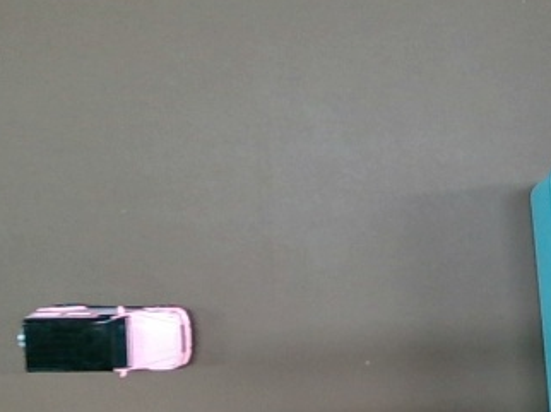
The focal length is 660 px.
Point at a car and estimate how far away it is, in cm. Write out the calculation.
Location: (67, 335)
Edge pixels: (17, 339), (190, 342)
Size in pixels = √((190 − 17)² + (342 − 339)²) = 173 px
True size ≈ 12.3 cm
Depth = focal length × true size ÷ size in pixels = 660 × 12.3 ÷ 173 = 46.9 cm
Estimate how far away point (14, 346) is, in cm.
55.9
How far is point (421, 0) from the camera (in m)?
0.53
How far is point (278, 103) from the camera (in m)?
0.54
